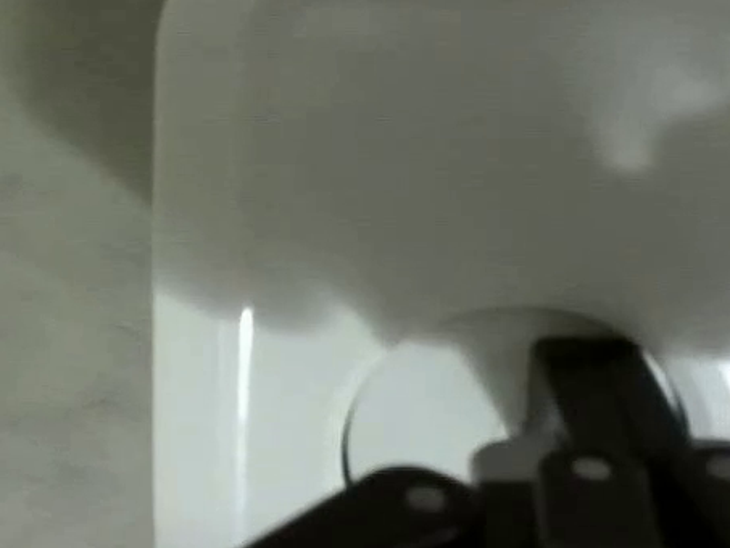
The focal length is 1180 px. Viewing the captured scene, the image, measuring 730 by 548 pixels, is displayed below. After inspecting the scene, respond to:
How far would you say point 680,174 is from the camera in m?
0.160

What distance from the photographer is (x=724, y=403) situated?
171mm

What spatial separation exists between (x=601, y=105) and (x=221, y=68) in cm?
5.1

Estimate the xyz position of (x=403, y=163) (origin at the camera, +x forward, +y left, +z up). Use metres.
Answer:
(0.163, -0.005, 0.015)

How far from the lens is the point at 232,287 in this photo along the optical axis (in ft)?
0.563

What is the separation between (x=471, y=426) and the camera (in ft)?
0.583

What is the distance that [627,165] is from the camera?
16.0 centimetres

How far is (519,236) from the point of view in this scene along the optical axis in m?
0.166

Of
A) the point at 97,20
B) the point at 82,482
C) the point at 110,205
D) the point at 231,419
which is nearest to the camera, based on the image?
the point at 231,419

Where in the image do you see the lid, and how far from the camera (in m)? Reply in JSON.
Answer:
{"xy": [448, 134], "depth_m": 0.161}

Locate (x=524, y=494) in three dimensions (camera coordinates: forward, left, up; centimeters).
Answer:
(13.0, -1.8, -2.4)

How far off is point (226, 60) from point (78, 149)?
184 millimetres

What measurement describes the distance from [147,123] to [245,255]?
0.168 m

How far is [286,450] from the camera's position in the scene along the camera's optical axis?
18.2 centimetres

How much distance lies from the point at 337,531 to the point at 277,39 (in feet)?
0.236

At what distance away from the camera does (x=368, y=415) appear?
17.8 centimetres

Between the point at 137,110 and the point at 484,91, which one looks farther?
the point at 137,110
